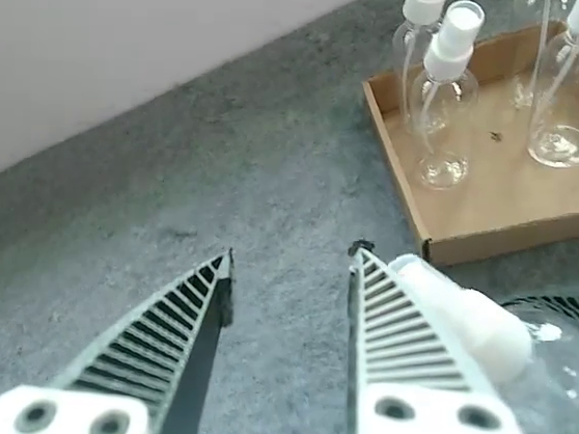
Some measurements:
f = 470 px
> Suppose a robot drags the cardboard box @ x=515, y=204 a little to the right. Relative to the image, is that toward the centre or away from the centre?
Away from the centre.
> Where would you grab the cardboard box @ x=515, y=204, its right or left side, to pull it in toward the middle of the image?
Left.
